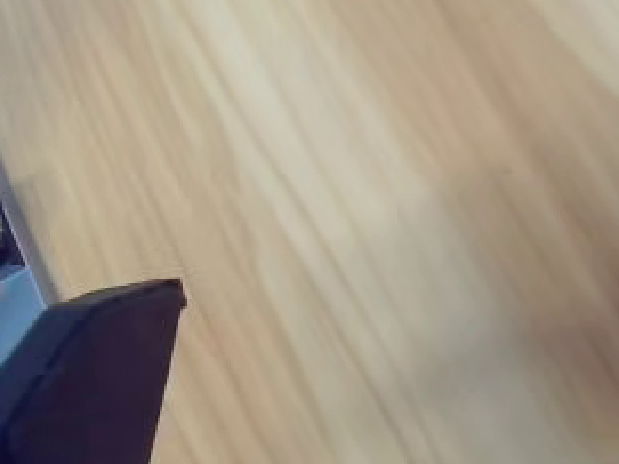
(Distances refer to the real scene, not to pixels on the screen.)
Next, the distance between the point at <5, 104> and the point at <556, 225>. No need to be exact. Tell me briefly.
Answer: Close to 0.22 metres.
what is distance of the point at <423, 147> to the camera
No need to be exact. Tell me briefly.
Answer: 0.23 metres, roughly.
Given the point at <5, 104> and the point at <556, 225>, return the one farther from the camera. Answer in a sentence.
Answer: The point at <5, 104> is further away.
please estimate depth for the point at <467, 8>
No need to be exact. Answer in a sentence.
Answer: That's 0.24 metres.
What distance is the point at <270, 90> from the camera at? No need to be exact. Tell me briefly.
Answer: Maybe 0.26 metres.
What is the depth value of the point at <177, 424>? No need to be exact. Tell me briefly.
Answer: Maybe 0.24 metres.
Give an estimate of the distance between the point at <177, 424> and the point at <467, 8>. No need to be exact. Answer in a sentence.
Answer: The distance is about 0.18 metres.
